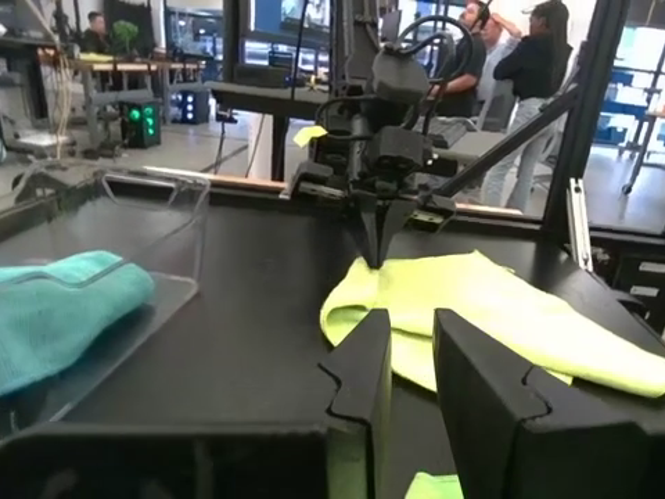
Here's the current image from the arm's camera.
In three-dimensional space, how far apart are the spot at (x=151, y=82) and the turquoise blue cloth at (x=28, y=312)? 5.052 m.
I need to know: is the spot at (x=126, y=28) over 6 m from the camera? No.
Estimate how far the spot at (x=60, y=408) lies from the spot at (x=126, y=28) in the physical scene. 4.907 m.
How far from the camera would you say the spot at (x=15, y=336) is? 0.290 m.
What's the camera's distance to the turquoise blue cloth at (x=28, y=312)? 0.301 m.
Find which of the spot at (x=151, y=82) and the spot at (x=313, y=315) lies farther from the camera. The spot at (x=151, y=82).
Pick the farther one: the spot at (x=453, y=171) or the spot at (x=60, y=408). The spot at (x=453, y=171).
